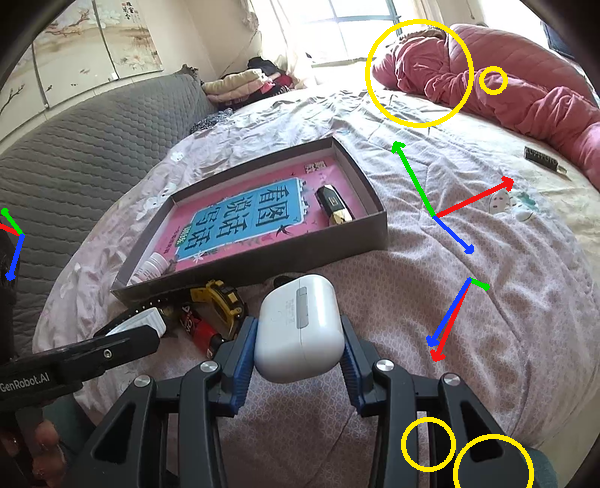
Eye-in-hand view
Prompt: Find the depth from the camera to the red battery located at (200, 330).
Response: 170 mm

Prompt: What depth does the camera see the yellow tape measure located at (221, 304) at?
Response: 167 mm

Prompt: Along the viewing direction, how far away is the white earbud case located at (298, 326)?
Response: 97 mm

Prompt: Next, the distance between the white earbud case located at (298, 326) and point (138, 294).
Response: 202 mm

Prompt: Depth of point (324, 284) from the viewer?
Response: 118 mm

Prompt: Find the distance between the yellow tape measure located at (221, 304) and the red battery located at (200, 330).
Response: 31 mm

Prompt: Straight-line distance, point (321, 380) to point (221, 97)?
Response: 2090 mm

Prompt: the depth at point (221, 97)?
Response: 1480 mm

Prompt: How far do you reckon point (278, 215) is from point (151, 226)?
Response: 217 mm

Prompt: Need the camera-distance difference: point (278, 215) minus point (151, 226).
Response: -56 mm

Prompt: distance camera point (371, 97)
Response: 585 mm

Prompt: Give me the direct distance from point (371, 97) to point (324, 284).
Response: 758 mm

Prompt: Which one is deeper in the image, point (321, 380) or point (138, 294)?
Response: Point (138, 294)

